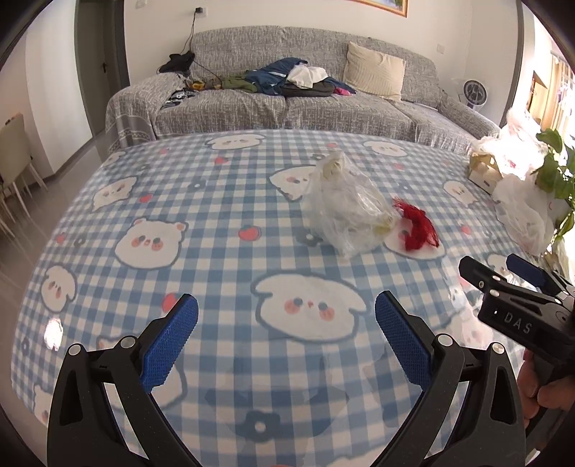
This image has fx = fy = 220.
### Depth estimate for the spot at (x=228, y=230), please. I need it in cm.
25.5 centimeters

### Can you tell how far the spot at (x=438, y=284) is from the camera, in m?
0.212 meters

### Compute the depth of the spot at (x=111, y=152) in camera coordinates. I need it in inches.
32.2 inches

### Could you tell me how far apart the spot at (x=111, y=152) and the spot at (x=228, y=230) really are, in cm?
108.9 centimeters

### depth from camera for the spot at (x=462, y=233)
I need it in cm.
27.2 centimeters

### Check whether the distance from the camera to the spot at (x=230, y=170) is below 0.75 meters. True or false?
true

